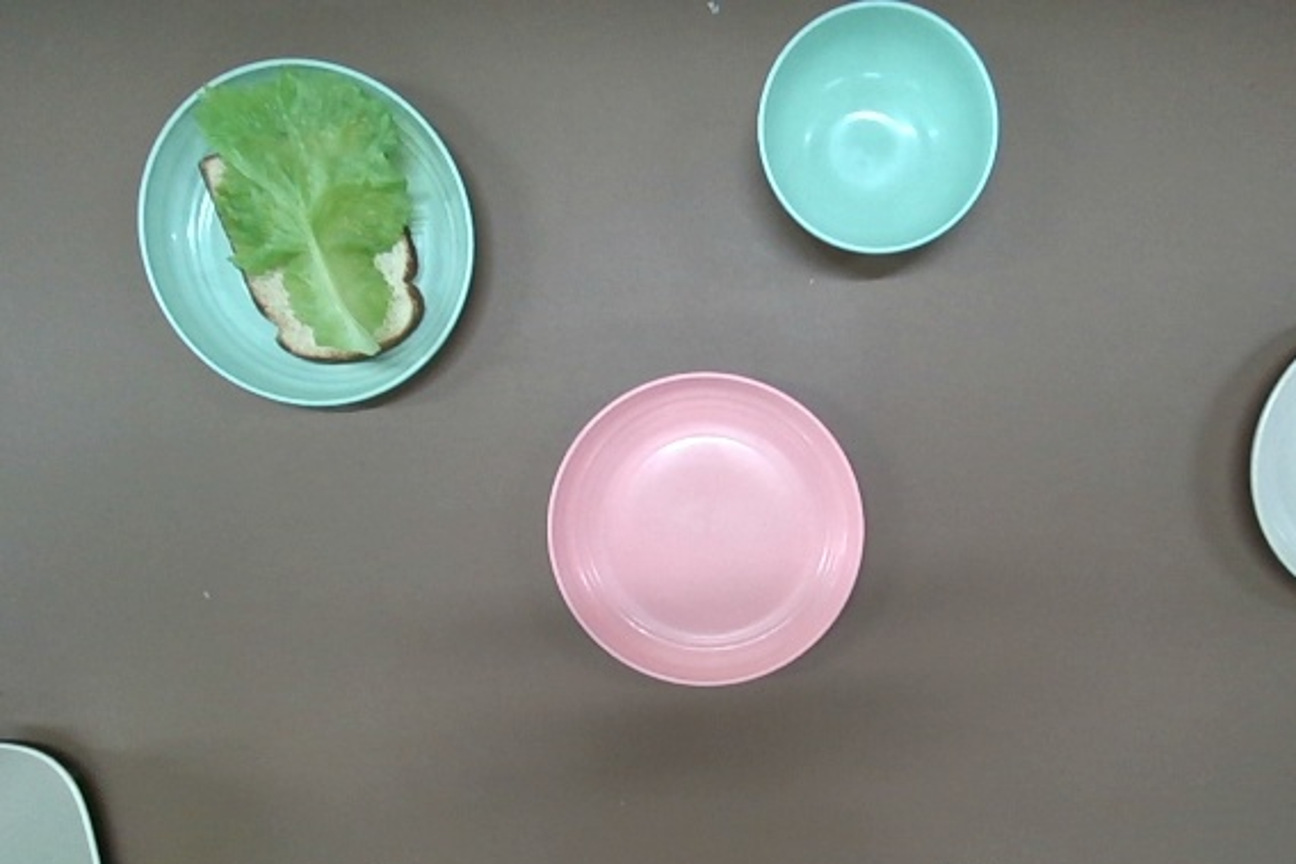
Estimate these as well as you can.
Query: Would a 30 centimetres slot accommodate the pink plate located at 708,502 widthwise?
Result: yes
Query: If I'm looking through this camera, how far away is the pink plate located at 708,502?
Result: 57.3 centimetres
